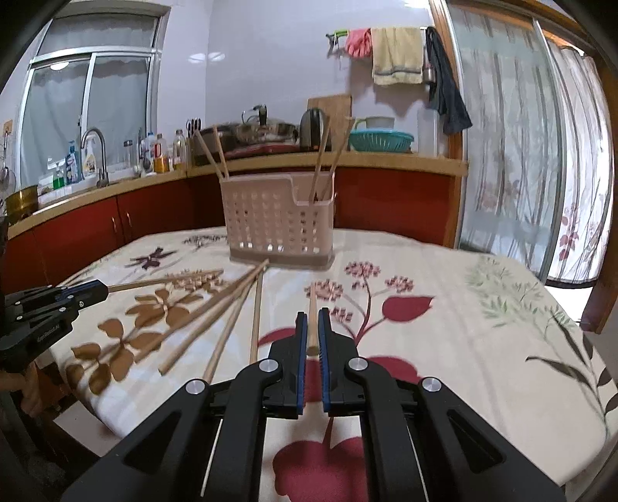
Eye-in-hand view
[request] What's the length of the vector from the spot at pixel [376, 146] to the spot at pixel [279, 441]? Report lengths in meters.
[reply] About 0.970 meters, straight-line.
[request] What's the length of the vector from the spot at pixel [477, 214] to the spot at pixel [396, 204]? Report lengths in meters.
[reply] About 0.875 meters, straight-line.
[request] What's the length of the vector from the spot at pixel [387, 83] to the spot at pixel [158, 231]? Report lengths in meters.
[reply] About 1.272 meters, straight-line.
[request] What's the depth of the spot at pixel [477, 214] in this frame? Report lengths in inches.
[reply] 43.5 inches.
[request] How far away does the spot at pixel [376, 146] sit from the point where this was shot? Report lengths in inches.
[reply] Depth: 33.4 inches.
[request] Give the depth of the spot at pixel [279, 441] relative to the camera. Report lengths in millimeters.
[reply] The camera is 129 millimeters from the spot at pixel [279, 441].
